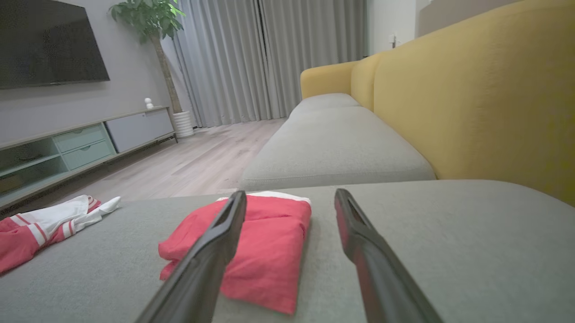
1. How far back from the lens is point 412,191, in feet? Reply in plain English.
Roughly 1.3 ft.
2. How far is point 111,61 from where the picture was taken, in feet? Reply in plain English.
Roughly 7.9 ft from the viewpoint.
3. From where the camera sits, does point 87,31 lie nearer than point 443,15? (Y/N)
N
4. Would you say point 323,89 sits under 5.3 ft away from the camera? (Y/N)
N
